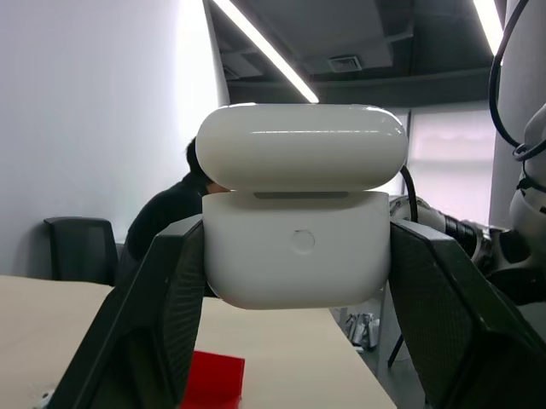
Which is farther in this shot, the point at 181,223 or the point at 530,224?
the point at 530,224

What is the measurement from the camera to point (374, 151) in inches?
3.11

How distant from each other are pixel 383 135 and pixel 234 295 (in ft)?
0.179

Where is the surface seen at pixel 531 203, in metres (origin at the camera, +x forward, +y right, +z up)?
(0.289, 0.225, 0.003)

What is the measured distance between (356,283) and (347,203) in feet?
0.069

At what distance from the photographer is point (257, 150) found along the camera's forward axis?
0.079 m

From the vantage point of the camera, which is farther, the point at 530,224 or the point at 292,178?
the point at 530,224

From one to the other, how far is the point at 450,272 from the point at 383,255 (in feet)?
0.079

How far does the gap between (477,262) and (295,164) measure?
1.086 ft

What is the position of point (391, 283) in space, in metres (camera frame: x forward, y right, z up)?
(0.091, 0.032, -0.021)

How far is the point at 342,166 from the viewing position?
0.262 feet

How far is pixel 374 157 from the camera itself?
7.9 centimetres

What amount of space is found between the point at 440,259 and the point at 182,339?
0.056 m

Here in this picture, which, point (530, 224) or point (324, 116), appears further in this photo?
point (530, 224)

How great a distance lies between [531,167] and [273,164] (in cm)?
30.2

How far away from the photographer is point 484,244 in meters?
0.334

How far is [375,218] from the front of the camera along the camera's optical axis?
3.49 inches

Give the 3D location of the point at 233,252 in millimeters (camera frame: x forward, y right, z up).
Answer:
(87, -10, -12)

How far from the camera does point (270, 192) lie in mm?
91

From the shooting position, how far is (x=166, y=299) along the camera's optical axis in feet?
0.208

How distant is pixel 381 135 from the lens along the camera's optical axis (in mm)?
79
